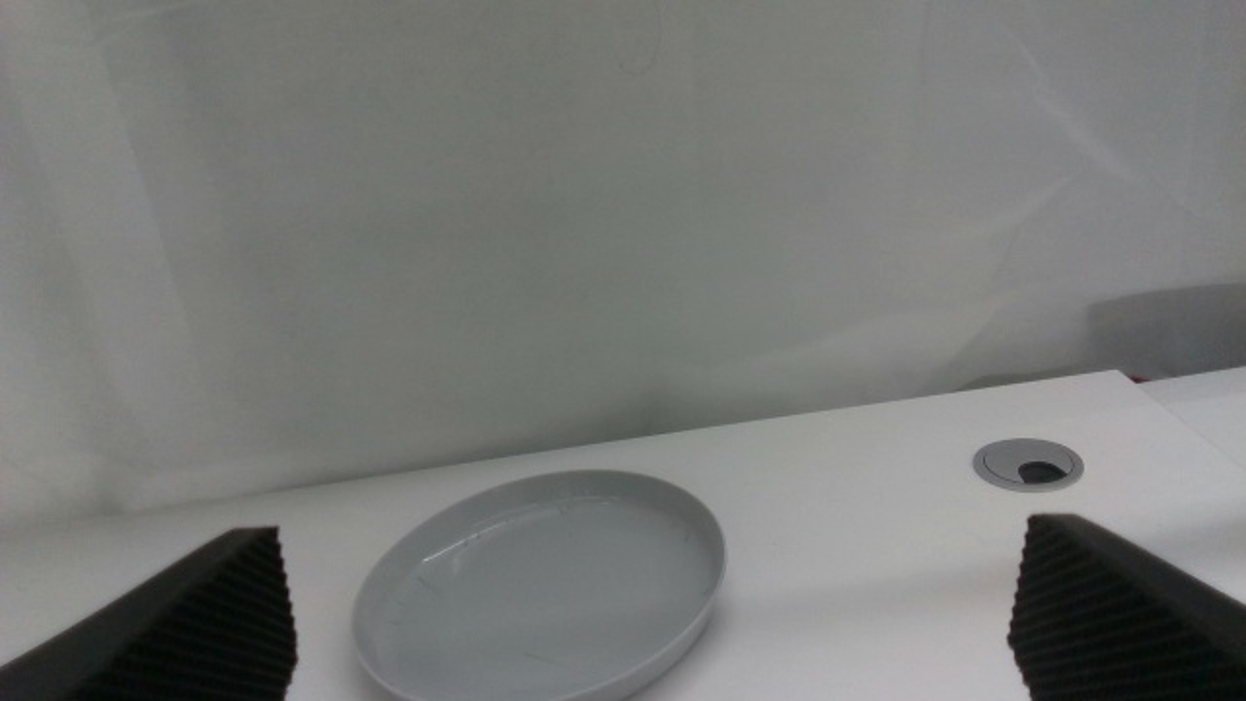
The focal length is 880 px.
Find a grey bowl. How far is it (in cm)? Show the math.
Position in the image: (548, 587)
Endpoints: (363, 586), (721, 586)
Size in the image = 721 - 363 = 358 px
Real size: about 18.4 cm
Distance = focal length * real size / size in the image = 880 * 18.4 / 358 = 45.2 cm
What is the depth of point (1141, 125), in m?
0.593
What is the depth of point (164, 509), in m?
0.623
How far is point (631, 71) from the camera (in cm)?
53.5
